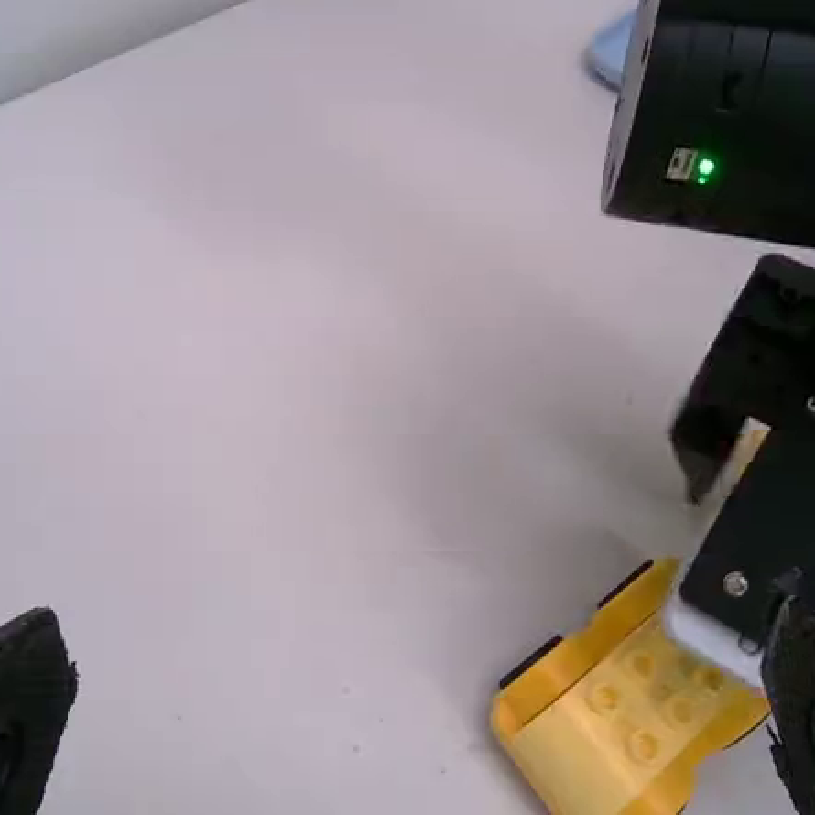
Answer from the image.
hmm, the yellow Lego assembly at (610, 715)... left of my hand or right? right
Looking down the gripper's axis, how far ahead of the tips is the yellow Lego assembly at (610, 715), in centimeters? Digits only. 7.5
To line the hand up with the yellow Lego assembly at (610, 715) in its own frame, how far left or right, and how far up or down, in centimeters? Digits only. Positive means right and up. 5.8, -10.7
